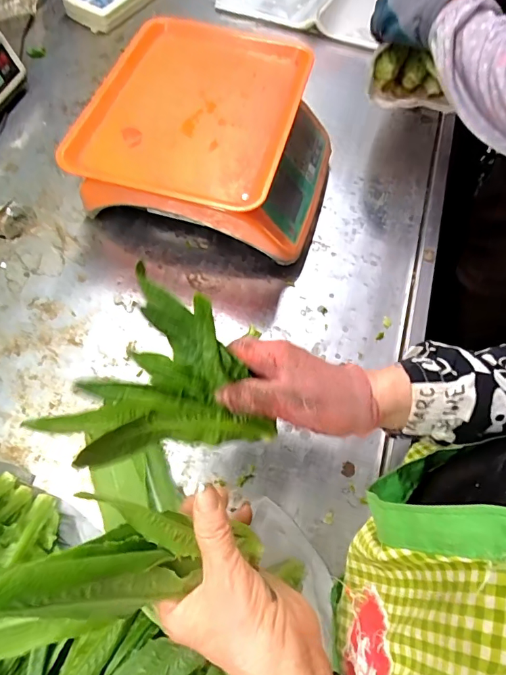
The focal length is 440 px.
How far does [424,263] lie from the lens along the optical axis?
55.7 cm

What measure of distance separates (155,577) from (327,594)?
0.215 metres

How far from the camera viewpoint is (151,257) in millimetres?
574

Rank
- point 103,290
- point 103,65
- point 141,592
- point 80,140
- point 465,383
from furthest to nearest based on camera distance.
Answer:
point 103,65, point 103,290, point 80,140, point 465,383, point 141,592

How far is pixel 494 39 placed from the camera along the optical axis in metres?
0.423

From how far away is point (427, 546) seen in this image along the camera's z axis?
0.203 metres

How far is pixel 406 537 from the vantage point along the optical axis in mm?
213

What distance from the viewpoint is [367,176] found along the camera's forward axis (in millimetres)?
639

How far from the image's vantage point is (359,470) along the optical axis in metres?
0.464

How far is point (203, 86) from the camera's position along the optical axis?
0.541m

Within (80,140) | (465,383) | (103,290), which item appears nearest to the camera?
(465,383)

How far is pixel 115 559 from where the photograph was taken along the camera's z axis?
0.247m

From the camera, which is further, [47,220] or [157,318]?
[47,220]

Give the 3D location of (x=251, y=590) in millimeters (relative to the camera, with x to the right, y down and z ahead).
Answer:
(-1, 148, 258)

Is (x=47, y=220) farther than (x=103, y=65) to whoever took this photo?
No

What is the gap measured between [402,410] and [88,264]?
42.1cm

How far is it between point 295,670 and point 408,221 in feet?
1.763

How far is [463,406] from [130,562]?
0.826ft

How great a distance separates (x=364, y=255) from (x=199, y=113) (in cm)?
27.1

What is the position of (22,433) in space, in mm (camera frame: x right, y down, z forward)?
(-244, 101, 468)

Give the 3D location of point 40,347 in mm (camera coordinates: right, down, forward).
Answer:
(-244, 12, 509)

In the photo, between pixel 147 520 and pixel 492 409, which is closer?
pixel 147 520

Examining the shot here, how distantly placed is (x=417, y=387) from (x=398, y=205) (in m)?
0.373
